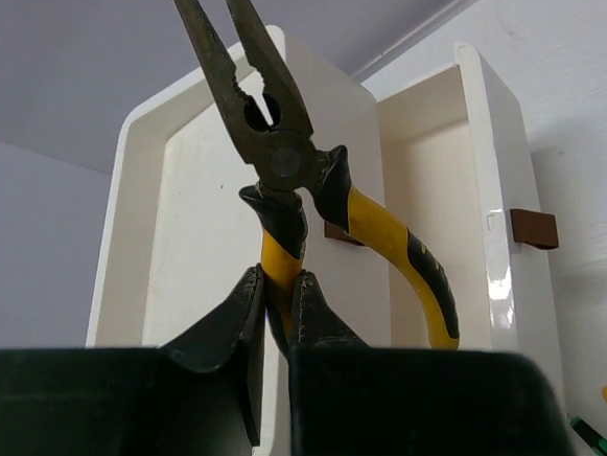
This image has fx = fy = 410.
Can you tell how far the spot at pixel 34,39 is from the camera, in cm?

I'd say 50 cm.

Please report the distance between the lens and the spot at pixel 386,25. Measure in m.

Roughly 0.53 m from the viewpoint.

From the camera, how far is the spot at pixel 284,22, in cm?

I'd estimate 51 cm.

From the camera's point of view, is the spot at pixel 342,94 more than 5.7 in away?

yes

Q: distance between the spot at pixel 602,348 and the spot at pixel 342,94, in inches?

About 11 in, straight-line.

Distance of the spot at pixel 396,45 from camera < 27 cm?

no

